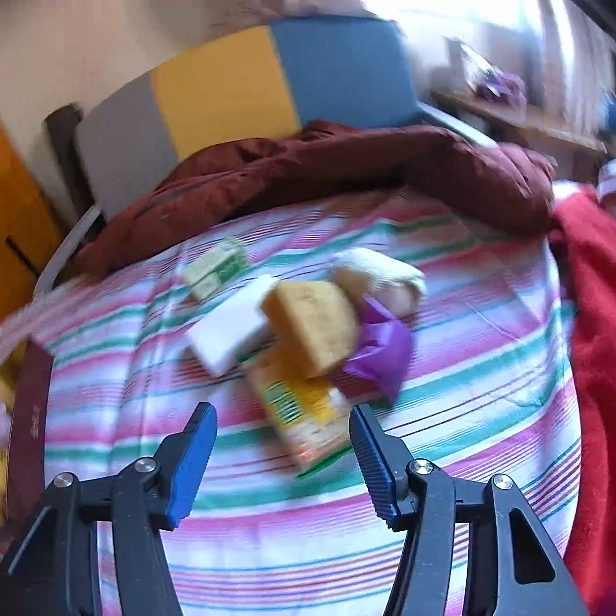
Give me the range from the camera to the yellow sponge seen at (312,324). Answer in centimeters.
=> Somewhere near 19.0 cm.
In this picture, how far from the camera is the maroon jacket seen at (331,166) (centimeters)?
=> Roughly 31.1 cm.
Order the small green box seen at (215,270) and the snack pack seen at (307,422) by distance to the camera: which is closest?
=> The snack pack is the nearer one.
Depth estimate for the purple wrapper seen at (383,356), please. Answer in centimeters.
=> About 17.3 cm.
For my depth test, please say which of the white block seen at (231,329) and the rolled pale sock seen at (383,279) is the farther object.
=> The farther one is the white block.
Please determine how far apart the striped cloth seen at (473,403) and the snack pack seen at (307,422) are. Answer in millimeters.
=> Straight line: 121 mm.
